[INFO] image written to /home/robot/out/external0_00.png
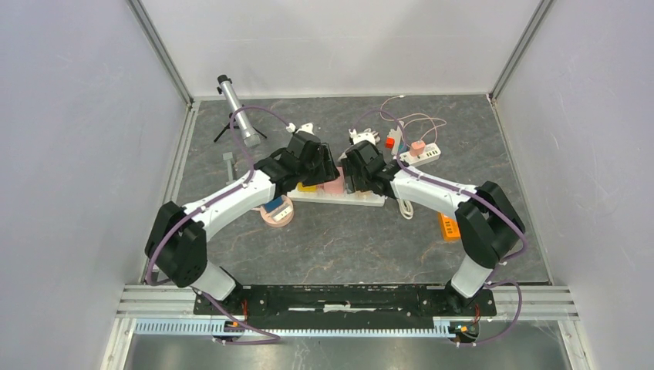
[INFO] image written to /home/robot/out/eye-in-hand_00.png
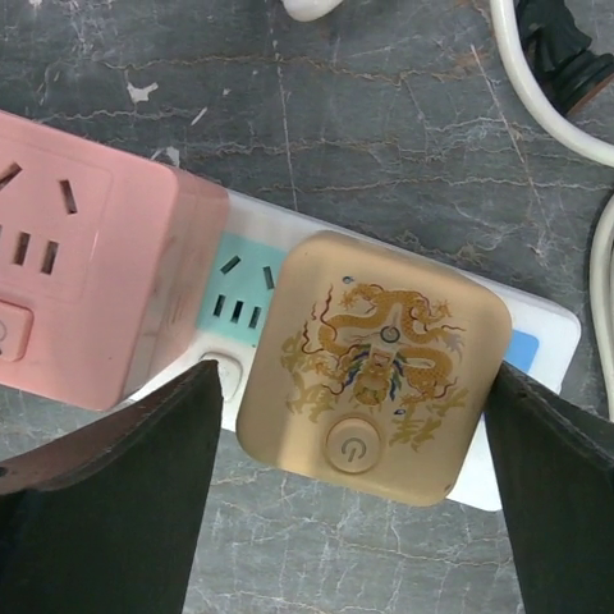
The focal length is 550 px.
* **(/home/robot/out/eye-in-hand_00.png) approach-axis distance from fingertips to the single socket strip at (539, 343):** 3 centimeters
